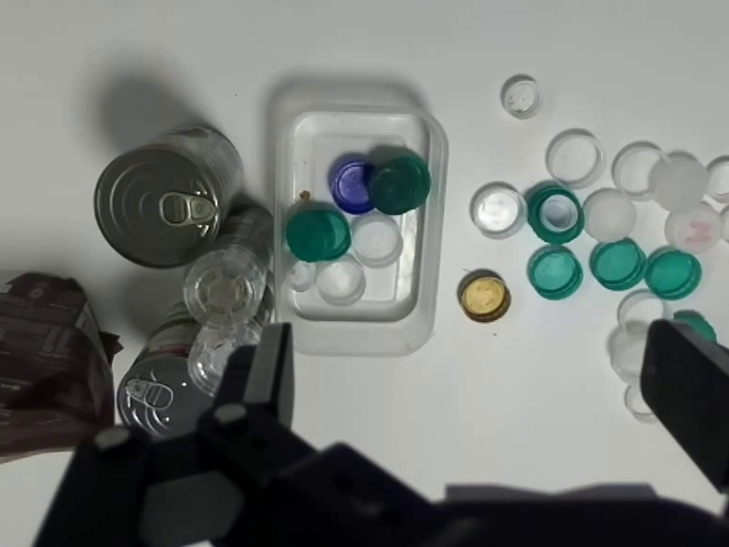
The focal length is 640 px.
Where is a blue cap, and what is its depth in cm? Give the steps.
Location: (351, 170)
Edges: (350, 213), (351, 153)
Size in pixels = √((351 − 350)² + (213 − 153)²) = 60 px
True size ≈ 4.3 cm
Depth = focal length × true size ÷ size in pixels = 640 × 4.3 ÷ 60 = 45.9 cm
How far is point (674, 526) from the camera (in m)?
0.084
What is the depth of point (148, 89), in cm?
46.1
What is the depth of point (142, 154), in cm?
37.3
